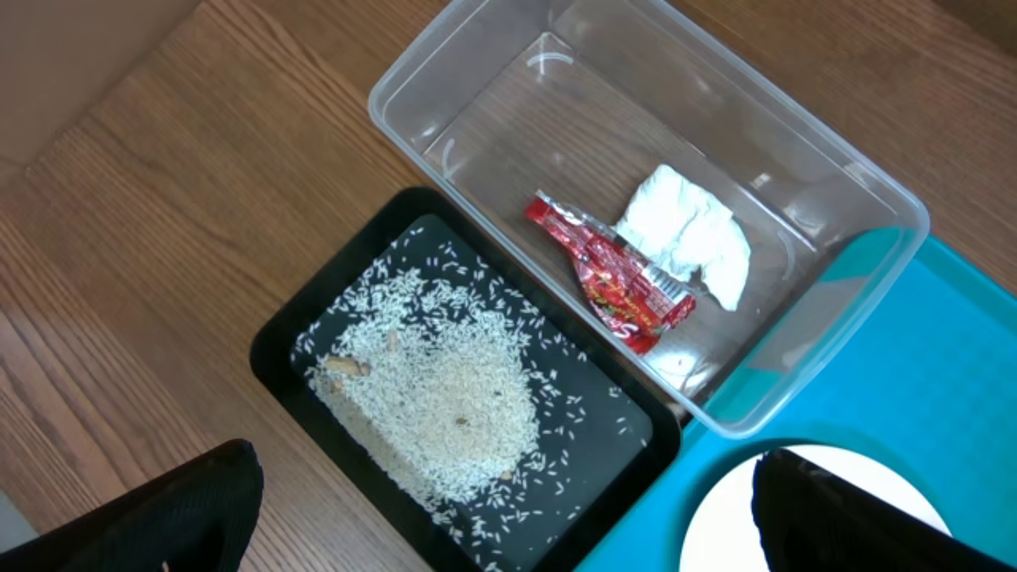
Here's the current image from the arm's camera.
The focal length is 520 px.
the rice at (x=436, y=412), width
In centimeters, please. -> 18.9 centimeters
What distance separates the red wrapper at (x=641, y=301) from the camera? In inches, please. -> 14.3 inches
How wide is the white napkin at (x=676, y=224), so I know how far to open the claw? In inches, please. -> 2.4 inches
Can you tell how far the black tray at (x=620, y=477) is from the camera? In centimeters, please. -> 38.1 centimeters
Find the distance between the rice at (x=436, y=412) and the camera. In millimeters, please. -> 396 millimeters
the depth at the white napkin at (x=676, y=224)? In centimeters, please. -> 37.2 centimeters
